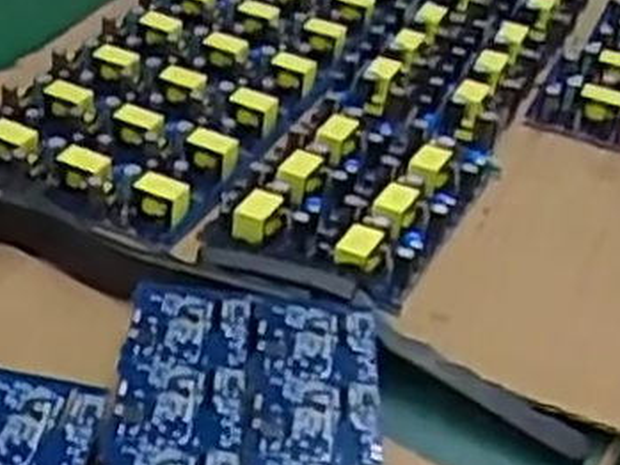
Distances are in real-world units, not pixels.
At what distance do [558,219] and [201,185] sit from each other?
19.0 centimetres

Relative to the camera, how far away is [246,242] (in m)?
0.512

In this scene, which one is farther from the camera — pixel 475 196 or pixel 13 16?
pixel 13 16

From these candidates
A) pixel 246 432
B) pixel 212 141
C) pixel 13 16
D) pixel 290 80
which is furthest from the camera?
pixel 13 16

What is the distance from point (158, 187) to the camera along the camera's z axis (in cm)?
52.3

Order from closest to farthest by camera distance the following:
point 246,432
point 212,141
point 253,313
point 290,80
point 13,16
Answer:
point 246,432 → point 253,313 → point 212,141 → point 290,80 → point 13,16

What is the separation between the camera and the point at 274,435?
16.03 inches

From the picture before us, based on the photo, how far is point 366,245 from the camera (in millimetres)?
509

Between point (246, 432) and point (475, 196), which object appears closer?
point (246, 432)

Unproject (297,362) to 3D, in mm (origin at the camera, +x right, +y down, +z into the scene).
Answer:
(-5, 49, 439)

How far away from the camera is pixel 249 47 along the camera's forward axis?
2.164ft

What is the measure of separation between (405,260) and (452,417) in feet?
0.253

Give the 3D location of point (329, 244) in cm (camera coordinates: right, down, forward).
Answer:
(0.8, 0.5, 52.0)

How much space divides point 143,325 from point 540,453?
0.513ft

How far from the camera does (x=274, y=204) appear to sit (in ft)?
1.716

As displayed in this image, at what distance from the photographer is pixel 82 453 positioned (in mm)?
390

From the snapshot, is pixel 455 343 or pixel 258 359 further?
pixel 455 343

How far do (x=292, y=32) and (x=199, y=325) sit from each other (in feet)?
0.901

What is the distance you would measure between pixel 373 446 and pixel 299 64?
11.31 inches

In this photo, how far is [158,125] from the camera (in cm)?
57.7

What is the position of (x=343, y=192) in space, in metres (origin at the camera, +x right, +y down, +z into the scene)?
(0.015, -0.019, 0.552)

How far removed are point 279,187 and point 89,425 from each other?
0.178m

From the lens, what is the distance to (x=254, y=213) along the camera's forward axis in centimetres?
51.8
